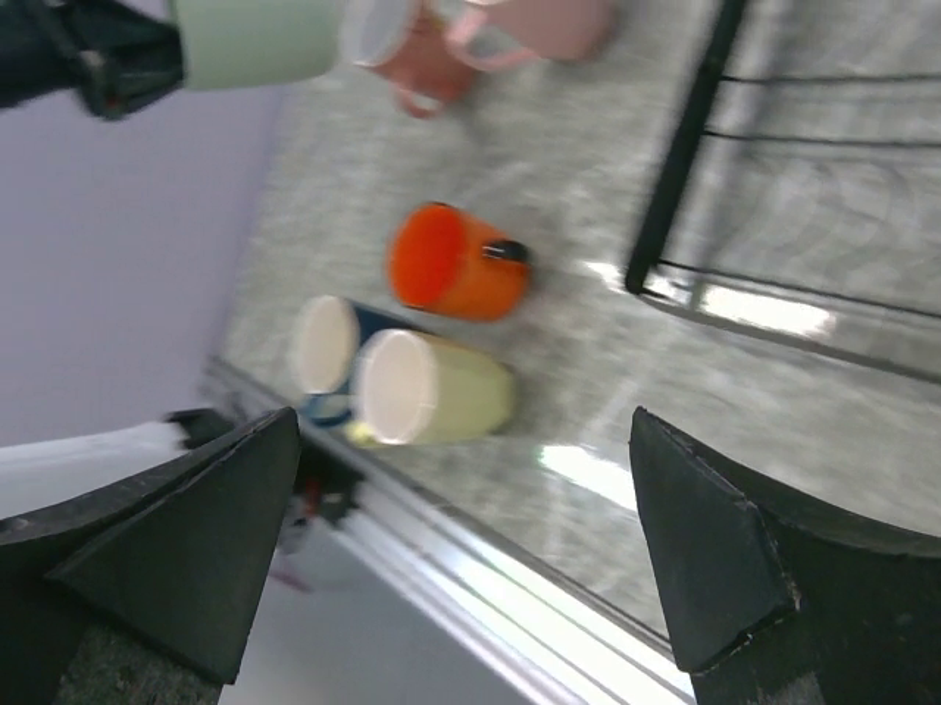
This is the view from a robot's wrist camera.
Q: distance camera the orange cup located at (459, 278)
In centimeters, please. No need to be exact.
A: That's 43 cm.
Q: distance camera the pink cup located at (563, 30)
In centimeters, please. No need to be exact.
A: That's 45 cm.
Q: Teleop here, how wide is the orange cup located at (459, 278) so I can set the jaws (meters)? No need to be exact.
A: Roughly 0.08 m.
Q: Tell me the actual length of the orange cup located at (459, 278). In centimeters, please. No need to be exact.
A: Around 11 cm, longest side.
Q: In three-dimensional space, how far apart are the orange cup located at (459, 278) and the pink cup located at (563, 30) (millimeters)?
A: Estimated: 212 mm.
